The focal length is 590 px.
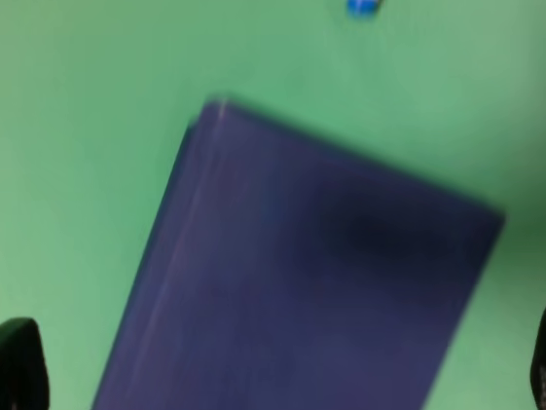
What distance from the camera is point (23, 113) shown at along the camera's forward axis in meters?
0.292

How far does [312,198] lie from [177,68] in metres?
0.092

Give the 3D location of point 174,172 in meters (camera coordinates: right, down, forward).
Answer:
(-0.049, -0.016, 0.296)

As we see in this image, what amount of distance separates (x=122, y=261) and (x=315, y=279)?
100 mm

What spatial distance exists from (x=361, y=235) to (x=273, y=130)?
0.068 m

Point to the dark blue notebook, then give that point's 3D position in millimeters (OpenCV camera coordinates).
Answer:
(309,294), at (19, 45, 298)

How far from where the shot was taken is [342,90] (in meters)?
0.295

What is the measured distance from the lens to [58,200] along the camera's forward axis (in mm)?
299

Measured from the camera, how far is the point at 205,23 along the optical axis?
11.37 inches

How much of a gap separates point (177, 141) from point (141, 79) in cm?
3.5

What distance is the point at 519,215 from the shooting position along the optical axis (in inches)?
12.08

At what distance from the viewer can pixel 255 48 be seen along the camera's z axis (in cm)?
29.1

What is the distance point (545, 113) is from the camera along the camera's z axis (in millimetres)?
300

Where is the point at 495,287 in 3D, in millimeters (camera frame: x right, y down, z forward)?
(115, 43, 312)

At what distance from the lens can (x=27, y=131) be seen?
294 millimetres
